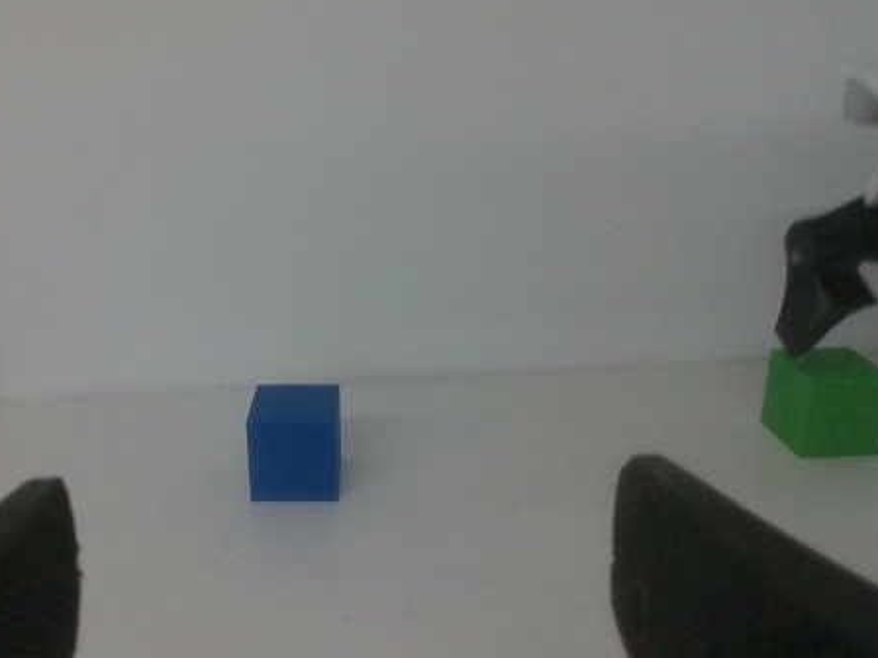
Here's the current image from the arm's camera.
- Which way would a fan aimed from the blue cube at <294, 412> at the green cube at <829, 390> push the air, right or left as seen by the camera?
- Right.
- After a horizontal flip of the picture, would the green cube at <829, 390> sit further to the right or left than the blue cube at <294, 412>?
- Left.
